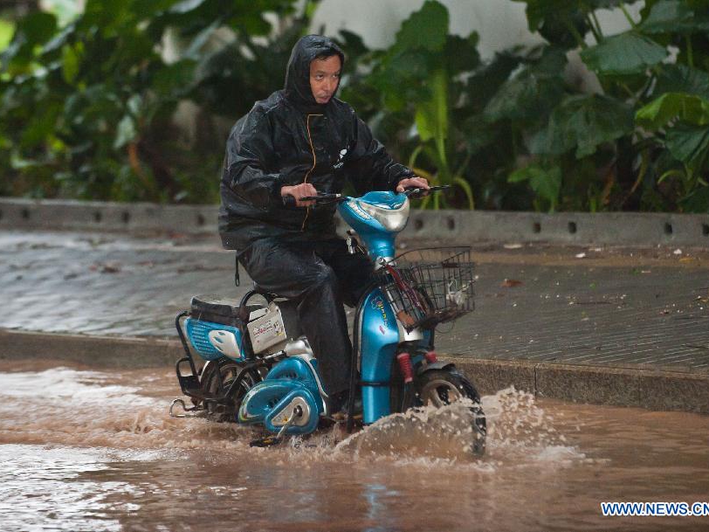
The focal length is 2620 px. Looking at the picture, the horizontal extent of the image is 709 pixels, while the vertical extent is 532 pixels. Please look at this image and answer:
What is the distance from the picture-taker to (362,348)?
440 inches

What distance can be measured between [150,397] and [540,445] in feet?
12.1

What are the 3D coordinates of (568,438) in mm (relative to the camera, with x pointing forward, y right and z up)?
(11941, 978, -785)

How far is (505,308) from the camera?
17.6 metres

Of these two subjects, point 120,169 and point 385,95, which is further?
point 120,169

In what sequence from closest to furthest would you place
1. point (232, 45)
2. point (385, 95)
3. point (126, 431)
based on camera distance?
1. point (126, 431)
2. point (385, 95)
3. point (232, 45)

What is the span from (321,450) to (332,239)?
1.04 metres

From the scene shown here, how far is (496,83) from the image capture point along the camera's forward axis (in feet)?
88.6

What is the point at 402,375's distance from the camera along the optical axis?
1114cm

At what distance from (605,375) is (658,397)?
42cm

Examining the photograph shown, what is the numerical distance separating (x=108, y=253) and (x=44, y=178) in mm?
11098

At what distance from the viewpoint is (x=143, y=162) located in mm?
35616

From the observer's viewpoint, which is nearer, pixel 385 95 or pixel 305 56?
pixel 305 56

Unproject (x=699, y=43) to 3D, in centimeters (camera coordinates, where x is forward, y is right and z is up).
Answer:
(2435, 321, 207)

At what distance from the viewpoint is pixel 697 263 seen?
67.2ft

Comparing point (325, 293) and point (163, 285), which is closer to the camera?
point (325, 293)

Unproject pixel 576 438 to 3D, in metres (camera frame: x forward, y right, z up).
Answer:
(11.94, 1.01, -0.79)

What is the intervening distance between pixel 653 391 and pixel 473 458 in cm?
201

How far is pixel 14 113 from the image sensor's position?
37.1 meters

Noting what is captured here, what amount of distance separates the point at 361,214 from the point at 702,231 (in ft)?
38.6

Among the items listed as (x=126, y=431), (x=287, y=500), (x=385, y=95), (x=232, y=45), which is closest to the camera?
(x=287, y=500)

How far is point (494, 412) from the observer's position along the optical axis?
1201 centimetres

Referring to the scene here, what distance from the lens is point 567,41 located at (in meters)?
25.7
